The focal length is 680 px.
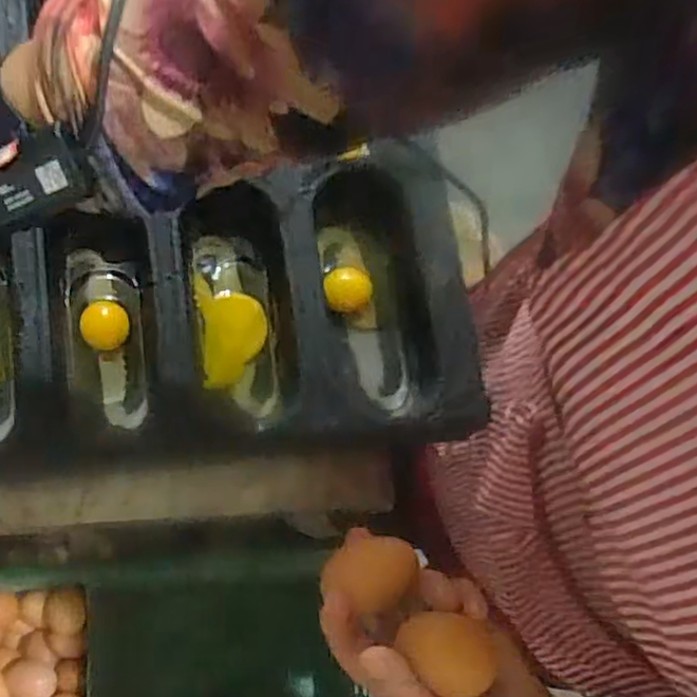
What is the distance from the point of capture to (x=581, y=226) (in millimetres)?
285

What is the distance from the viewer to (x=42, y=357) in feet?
1.458

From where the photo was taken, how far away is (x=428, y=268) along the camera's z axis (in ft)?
1.744

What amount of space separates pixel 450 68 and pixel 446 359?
0.237 metres

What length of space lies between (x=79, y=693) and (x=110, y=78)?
0.575 meters

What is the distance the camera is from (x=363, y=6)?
283 mm

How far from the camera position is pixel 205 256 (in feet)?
1.725

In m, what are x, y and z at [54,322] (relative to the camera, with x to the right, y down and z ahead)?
(-0.210, -0.018, 0.461)

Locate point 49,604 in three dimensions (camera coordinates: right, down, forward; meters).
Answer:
(-0.299, 0.256, 0.602)

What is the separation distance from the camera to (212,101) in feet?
1.034

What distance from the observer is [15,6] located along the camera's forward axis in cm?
53.1

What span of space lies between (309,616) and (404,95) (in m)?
0.599

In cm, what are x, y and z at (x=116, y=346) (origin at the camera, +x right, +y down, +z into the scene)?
(-17.1, 0.0, 48.1)

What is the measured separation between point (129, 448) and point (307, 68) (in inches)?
10.30

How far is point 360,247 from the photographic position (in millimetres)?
546

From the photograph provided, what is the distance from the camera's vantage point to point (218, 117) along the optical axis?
1.052 ft

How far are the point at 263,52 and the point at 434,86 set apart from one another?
2.71 inches
